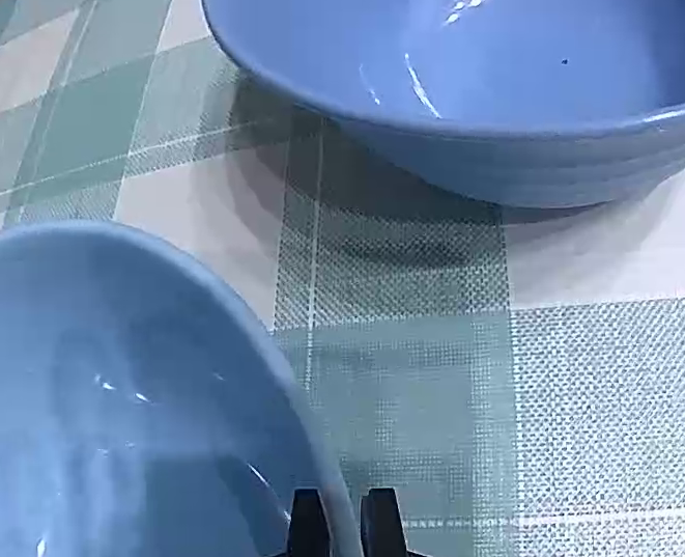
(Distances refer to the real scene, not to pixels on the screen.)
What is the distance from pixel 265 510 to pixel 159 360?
0.05 metres

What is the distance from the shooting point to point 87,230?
13.3cm

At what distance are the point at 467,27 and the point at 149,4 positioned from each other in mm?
185

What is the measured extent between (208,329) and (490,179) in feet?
0.23

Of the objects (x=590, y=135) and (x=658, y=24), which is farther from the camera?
(x=658, y=24)

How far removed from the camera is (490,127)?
104mm

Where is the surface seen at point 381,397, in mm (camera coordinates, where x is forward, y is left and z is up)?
(181, -11, -34)

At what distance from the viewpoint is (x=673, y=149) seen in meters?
0.12

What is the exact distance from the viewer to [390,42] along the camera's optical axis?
0.21m

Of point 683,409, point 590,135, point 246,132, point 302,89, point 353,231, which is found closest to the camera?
point 590,135

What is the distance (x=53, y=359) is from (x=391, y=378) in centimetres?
9.6

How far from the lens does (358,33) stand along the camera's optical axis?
0.660 feet

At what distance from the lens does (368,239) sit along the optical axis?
20.5cm

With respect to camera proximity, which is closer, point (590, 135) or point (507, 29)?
point (590, 135)

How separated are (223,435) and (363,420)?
1.63 inches

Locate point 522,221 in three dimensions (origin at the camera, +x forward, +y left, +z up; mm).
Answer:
(191, -55, 18)

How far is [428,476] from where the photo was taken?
0.17m

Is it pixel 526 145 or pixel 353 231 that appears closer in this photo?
pixel 526 145

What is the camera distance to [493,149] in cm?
11.2

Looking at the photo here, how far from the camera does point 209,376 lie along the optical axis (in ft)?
0.50

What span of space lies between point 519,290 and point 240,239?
97 millimetres

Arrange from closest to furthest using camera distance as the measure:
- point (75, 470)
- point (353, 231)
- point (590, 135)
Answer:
point (590, 135) < point (75, 470) < point (353, 231)

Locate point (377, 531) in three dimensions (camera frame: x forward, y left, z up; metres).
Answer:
(0.093, -0.006, -0.039)
